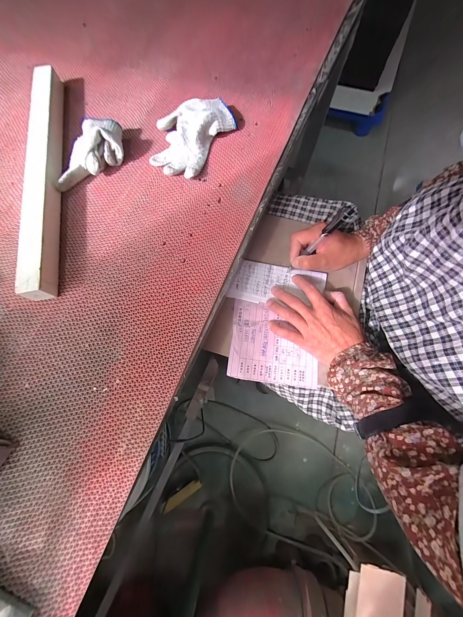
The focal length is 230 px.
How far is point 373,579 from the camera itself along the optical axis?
1.530 feet

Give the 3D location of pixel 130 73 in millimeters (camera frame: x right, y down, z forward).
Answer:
(-207, -480, 462)

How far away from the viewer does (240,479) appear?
33.64 inches

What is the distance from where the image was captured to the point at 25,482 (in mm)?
281

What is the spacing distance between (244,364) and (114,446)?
207mm

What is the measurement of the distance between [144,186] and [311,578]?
1024 mm

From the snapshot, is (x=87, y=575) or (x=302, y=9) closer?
(x=87, y=575)

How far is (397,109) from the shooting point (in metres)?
1.21

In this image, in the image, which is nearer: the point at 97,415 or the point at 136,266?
the point at 97,415

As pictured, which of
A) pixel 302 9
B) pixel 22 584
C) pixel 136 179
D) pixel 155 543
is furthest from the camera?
pixel 155 543

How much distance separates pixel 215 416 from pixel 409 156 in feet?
5.62

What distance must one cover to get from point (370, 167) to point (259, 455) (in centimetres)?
162.6

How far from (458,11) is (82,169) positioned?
1776 mm

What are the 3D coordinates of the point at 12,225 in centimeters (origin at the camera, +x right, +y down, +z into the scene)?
(-37.3, -14.1, 38.6)

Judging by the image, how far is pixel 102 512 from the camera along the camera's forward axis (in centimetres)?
27.1

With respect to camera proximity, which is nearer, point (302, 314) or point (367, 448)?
point (367, 448)

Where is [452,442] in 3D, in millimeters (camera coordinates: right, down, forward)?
(231, 140, 237)

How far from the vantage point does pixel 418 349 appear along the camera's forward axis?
26.6cm

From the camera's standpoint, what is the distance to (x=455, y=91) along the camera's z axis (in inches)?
46.20

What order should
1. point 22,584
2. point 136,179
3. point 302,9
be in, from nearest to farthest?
point 22,584 < point 136,179 < point 302,9

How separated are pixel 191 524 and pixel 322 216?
105.1cm

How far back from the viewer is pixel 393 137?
4.145 feet

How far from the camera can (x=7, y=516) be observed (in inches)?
10.67
